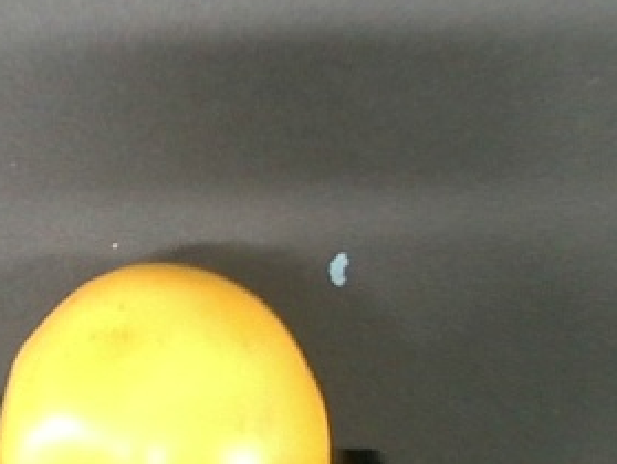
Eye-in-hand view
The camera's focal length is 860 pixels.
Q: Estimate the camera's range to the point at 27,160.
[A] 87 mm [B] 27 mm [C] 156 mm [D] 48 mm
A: C
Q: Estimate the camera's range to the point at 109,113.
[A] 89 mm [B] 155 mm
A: B
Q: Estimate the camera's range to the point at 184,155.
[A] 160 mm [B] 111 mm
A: A
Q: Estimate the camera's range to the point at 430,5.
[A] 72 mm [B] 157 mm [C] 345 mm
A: B
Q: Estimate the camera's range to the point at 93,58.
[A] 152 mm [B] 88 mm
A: A
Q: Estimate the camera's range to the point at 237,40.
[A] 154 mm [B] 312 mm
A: A
